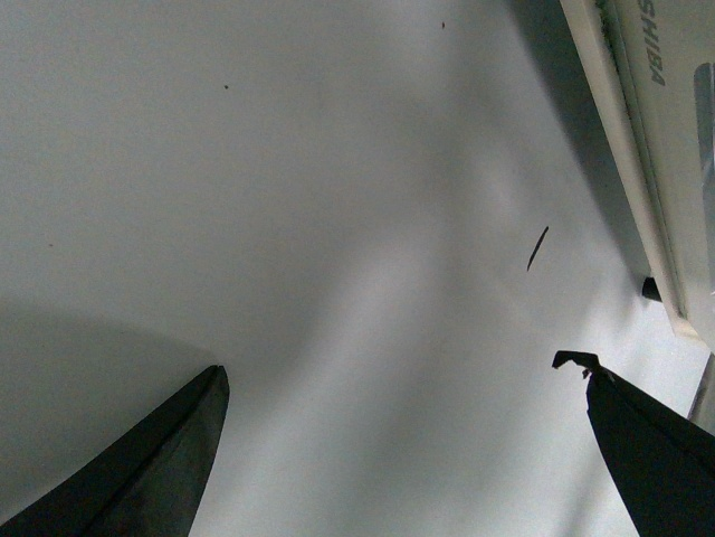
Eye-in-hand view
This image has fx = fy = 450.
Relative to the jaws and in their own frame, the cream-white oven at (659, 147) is ninety-five millimetres right, thirty-two millimetres up and seventy-five millimetres forward.
